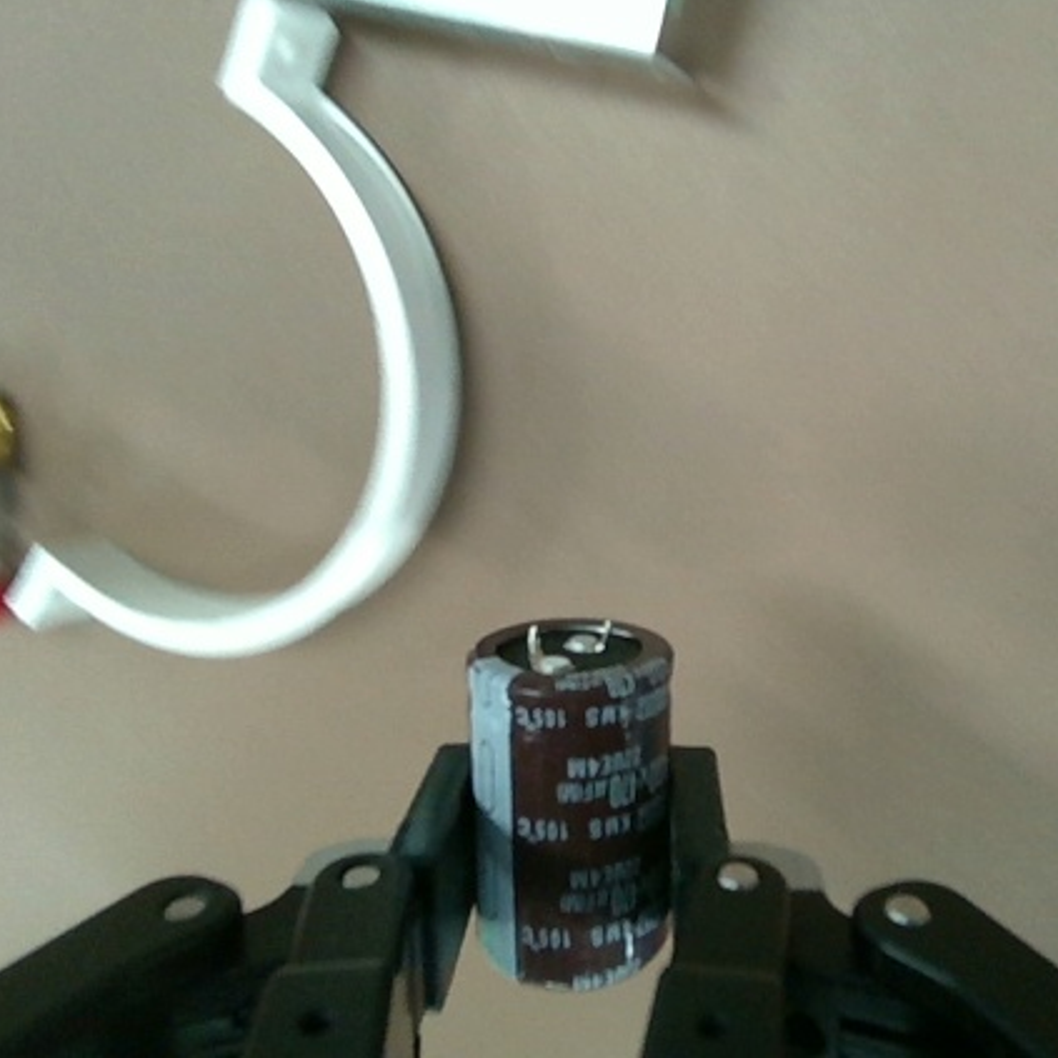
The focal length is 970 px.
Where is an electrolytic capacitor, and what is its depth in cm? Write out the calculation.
Position in the image: (571, 761)
Opposite edges: (570, 619), (570, 986)
Size in pixels = 986 - 619 = 367 px
True size ≈ 5.2 cm
Depth = focal length × true size / size in pixels = 970 × 5.2 / 367 = 13.7 cm
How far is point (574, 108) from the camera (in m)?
0.228
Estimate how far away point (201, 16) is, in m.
0.253
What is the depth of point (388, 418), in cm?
23.4
